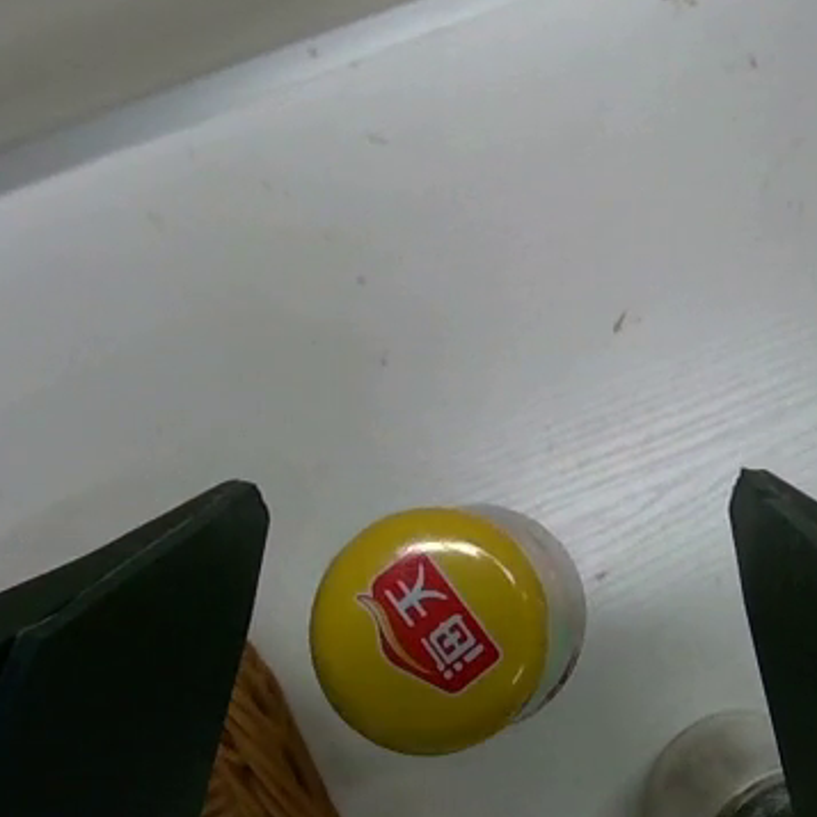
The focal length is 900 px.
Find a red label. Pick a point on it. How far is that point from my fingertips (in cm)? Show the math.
Where the fingertips would meet: at (495, 498), depth ≈ 14.9 cm
Red label: at (433, 637), depth ≈ 11.4 cm
Forward = object depth - fingertip depth = 11.4 - 14.9 = -3.5 cm
Right of the fingertips ≈ -0.7 cm
Down from the fingertips ≈ 1.3 cm
Straight-line distance = √(forward² + right² + down²) = √((-3.5)² + (-0.7)² + 1.3²) = 3.8 cm
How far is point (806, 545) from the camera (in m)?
0.110
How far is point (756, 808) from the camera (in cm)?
20.5
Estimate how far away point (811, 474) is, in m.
0.315
